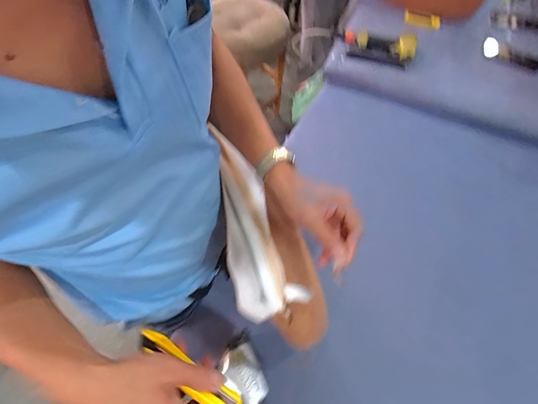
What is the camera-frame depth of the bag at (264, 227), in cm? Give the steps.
Opposite edges: (233, 144), (291, 344)
Physical span across the line of sight ≈ 29.5 cm
Span in the image = √((291 - 233)² + (344 - 144)²) = 208 px
Focal length ≈ 290 px
Depth = focal length × physical span / span in the image = 290 × 29.5 / 208 = 41.1 cm
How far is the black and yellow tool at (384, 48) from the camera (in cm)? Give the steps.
Opposite edges: (343, 40), (417, 45)
Physical span across the line of sight ≈ 23.2 cm
Span in the image = √((417 - 343)² + (45 - 40)²) = 74 px
Depth = focal length × physical span / span in the image = 290 × 23.2 / 74 = 90.9 cm
